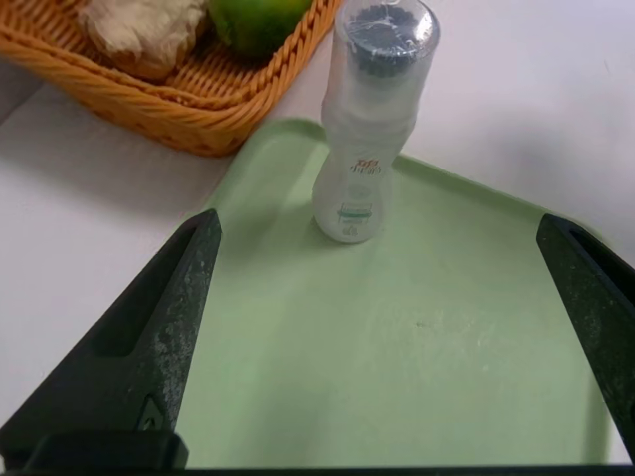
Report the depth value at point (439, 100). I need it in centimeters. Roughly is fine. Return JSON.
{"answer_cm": 34}
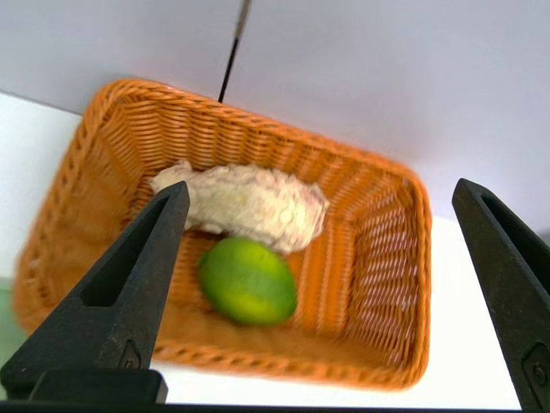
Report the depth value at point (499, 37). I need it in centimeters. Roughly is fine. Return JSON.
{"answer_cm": 22}
